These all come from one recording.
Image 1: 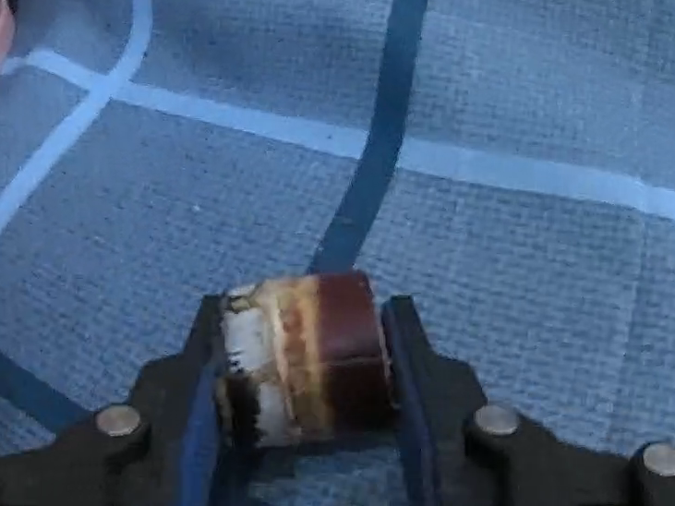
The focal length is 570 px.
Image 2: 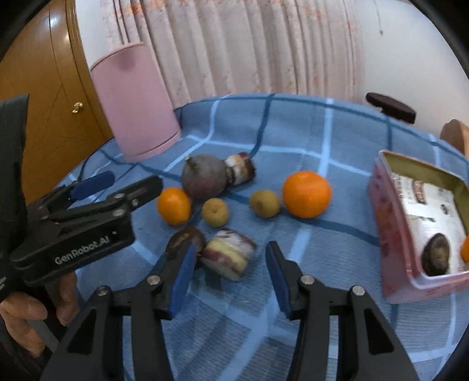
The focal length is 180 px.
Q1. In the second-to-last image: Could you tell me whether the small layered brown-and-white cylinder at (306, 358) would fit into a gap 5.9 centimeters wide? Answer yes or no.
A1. Yes

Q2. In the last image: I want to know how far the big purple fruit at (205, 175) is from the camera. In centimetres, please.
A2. Approx. 17.1 centimeters

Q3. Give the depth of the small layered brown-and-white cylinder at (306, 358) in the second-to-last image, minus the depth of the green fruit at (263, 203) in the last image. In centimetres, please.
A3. -5.9 centimeters

